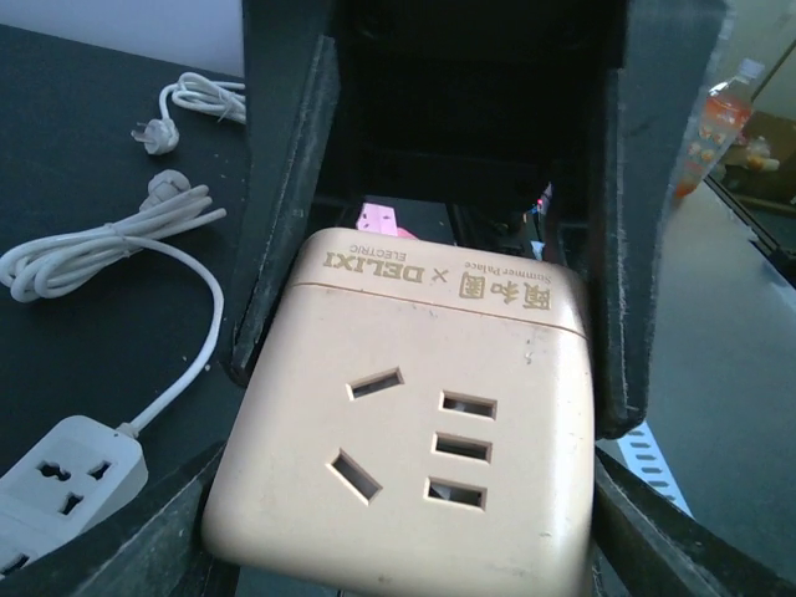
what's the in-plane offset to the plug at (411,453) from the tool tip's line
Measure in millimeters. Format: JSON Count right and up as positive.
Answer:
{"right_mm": 1, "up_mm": 22}
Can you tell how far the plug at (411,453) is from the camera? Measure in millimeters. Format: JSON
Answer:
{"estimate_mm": 69}
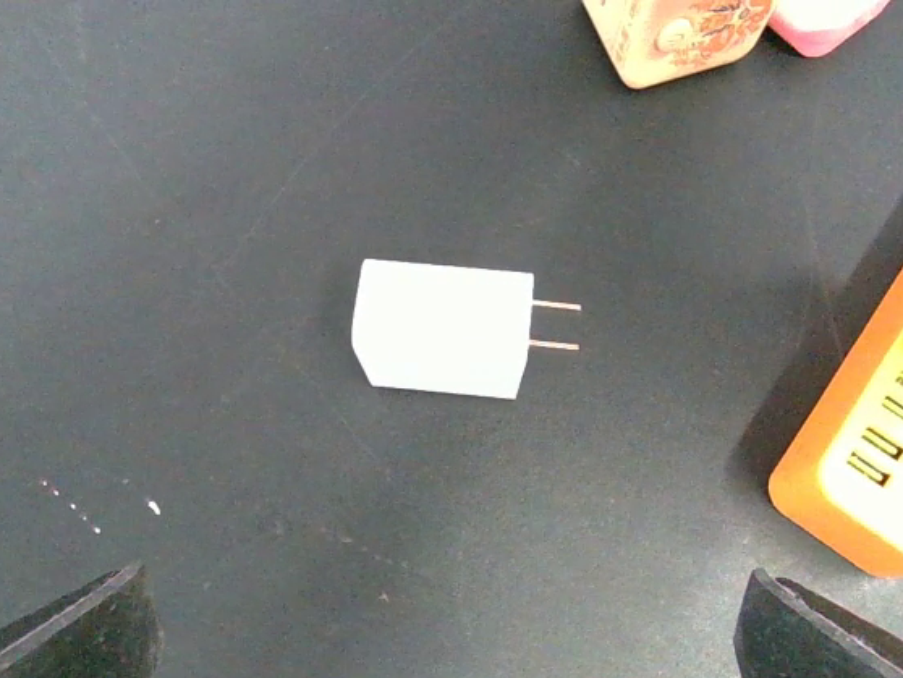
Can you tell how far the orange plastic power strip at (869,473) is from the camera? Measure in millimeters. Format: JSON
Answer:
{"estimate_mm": 183}
